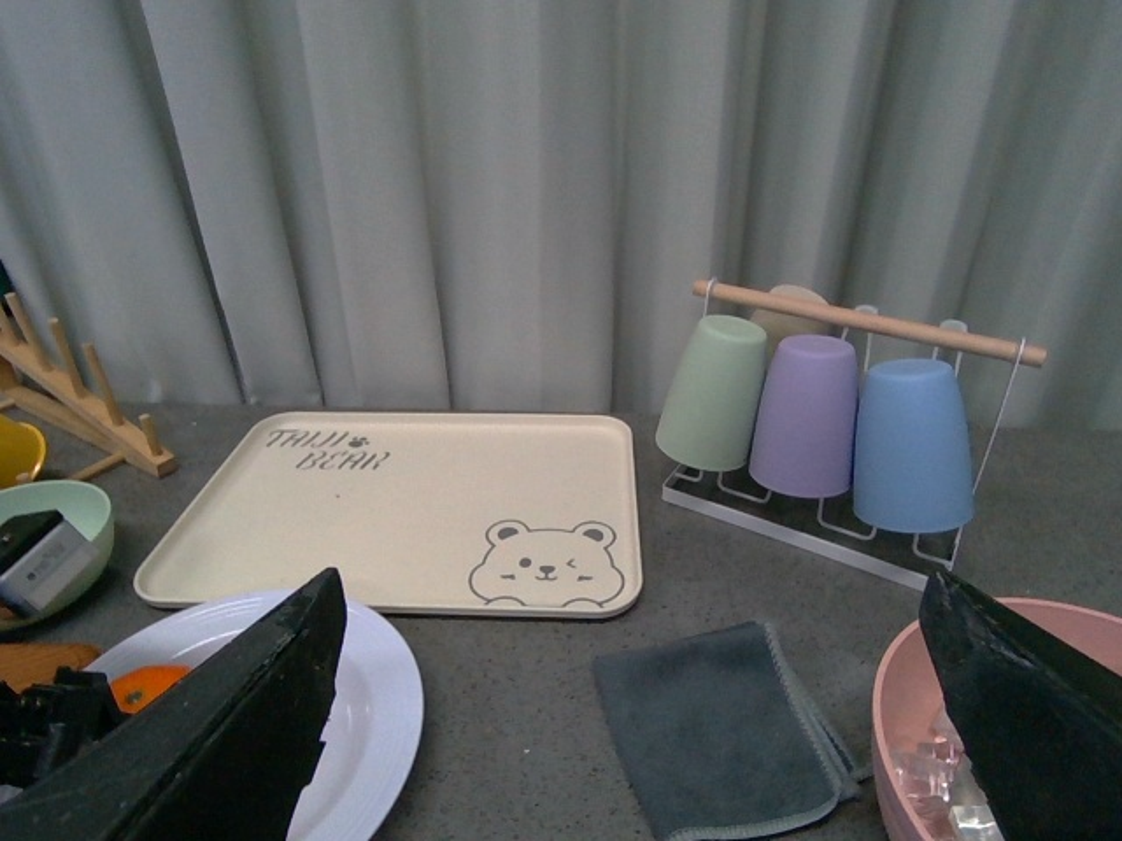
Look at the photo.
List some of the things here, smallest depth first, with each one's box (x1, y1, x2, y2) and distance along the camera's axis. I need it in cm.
white plate: [88, 590, 423, 841]; 38.6 cm
dark gray cloth: [593, 622, 866, 841]; 40.3 cm
blue cup: [854, 359, 975, 534]; 46.4 cm
purple cup: [749, 335, 859, 499]; 50.1 cm
green cup: [656, 314, 768, 471]; 54.3 cm
green bowl: [0, 480, 114, 633]; 55.7 cm
cup rack: [661, 279, 1047, 590]; 56.3 cm
beige tray: [133, 412, 642, 618]; 59.7 cm
cup rack: [0, 293, 177, 480]; 69.6 cm

